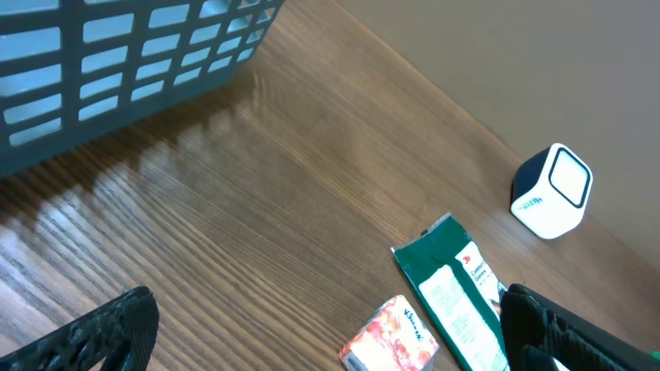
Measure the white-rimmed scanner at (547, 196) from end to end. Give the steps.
True span: about 13.8 cm
Edge pixels: (522, 222), (582, 162)
Span in the image = sqrt((582 - 522)^2 + (222 - 162)^2) = 85 px
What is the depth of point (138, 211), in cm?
24.7
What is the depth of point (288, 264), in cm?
28.4
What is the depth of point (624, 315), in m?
0.522
